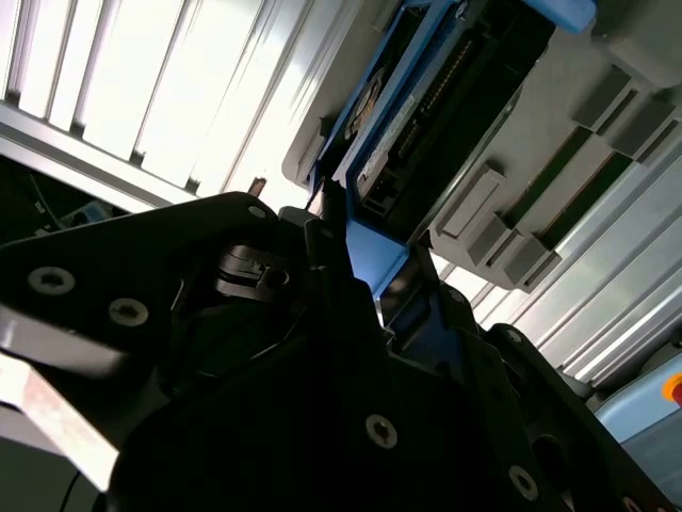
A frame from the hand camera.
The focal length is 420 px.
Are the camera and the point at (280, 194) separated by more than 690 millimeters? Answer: No.
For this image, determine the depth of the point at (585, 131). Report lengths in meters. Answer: 0.270
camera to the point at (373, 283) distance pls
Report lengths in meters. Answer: 0.137
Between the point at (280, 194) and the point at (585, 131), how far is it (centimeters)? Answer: 20.6
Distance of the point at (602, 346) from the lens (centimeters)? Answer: 37.6
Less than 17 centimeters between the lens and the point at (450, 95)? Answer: Yes.
